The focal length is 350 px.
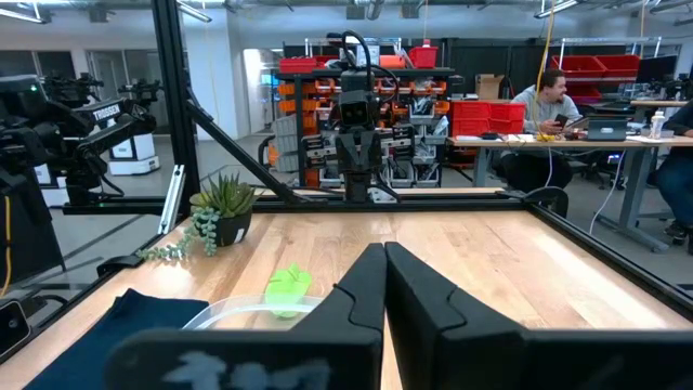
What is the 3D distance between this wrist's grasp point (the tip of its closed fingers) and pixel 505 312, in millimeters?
361

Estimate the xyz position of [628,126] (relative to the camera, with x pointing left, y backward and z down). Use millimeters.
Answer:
(-1817, -2243, -454)

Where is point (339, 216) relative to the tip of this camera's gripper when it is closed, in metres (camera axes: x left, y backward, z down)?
(0.028, -0.610, 0.022)

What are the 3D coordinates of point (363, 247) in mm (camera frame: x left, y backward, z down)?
(-25, -575, 84)

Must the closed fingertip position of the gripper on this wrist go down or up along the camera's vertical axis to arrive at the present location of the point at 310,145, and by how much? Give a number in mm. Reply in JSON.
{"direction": "up", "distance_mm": 103}

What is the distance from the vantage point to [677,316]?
1.291 ft

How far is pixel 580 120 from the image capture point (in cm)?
209.2

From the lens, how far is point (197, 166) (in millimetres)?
720

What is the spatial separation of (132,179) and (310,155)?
133.18 inches

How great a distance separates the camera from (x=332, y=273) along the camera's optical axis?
0.494 meters

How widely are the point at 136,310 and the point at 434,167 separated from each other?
6.662ft

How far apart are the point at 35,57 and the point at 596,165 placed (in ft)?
19.734

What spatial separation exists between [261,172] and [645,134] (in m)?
2.531

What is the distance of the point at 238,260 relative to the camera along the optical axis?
53.1 centimetres

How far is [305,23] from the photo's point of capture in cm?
434.8

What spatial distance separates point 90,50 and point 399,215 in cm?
450.5

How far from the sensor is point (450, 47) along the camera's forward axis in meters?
3.930

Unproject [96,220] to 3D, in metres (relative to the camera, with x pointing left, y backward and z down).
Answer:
(1.982, -2.742, 0.190)

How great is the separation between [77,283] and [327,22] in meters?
3.797

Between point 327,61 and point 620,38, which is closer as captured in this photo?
point 327,61

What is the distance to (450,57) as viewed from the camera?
3.950 meters

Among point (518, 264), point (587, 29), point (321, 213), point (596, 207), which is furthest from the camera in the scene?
point (587, 29)

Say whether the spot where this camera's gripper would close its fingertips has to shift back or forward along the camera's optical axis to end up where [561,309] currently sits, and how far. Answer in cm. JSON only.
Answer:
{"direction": "forward", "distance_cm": 29.9}

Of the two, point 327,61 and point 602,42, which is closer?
point 327,61

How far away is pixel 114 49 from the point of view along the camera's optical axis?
3782 mm

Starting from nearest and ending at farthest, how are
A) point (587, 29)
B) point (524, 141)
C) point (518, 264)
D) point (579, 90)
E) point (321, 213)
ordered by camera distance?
point (518, 264)
point (321, 213)
point (524, 141)
point (579, 90)
point (587, 29)

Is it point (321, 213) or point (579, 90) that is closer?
point (321, 213)
